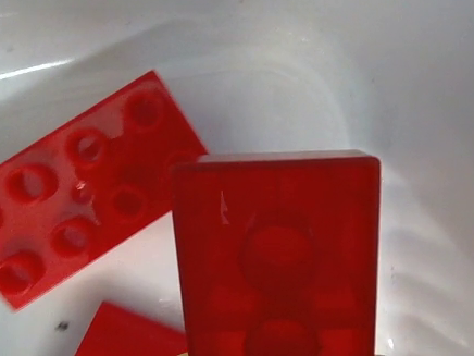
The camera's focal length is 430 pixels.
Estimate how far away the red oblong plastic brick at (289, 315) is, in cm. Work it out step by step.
Actual size ≈ 3.0 cm
Edge pixels: (185, 315), (374, 315)
Size in pixels = 374 - 185 = 189 px
Distance = focal length · actual size / size in pixels = 430 · 3.0 / 189 = 6.8 cm
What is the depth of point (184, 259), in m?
0.066
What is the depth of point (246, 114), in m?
0.130
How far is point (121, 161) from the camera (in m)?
0.104
